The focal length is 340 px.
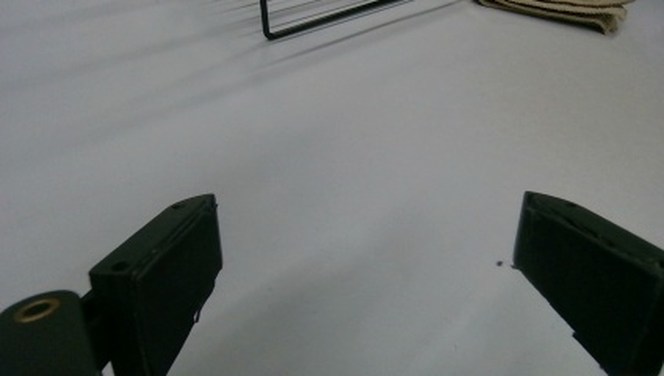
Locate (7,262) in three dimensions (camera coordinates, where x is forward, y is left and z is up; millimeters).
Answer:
(130, 125, -28)

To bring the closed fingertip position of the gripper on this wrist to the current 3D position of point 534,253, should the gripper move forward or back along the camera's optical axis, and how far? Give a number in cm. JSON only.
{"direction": "back", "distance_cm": 3.1}

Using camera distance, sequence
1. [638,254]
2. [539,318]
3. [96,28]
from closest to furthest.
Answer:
1. [638,254]
2. [539,318]
3. [96,28]

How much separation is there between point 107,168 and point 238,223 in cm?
7.2

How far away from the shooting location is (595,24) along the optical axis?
28.8 cm

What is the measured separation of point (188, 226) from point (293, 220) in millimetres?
77

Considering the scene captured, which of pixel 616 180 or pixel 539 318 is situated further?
pixel 616 180

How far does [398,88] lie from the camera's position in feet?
0.708

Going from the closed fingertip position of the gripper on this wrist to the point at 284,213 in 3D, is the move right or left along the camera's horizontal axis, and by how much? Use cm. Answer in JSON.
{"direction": "left", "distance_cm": 3.1}

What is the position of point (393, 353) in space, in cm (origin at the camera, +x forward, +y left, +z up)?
(12.2, -2.2, -5.9)

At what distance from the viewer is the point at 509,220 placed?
161mm

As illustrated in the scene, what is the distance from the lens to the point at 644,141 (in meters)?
0.203

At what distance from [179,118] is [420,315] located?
0.512 feet

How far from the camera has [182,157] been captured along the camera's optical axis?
16.9 centimetres

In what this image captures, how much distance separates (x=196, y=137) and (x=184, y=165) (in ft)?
0.065

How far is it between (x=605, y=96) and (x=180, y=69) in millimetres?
280

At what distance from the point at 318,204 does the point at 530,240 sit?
0.093 meters

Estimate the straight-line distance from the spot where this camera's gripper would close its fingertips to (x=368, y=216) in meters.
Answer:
0.044

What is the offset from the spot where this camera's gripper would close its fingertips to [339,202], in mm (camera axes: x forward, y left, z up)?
(46, 7, 1)

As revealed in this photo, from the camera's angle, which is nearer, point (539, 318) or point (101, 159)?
point (539, 318)

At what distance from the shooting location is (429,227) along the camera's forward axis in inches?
6.11

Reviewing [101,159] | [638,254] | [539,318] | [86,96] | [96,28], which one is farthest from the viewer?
[96,28]

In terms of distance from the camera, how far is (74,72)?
0.200 meters

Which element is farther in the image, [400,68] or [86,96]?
[400,68]

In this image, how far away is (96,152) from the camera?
166mm

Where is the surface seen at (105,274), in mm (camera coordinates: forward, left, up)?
(59, 40, -15)

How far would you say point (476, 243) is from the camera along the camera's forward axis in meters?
0.152
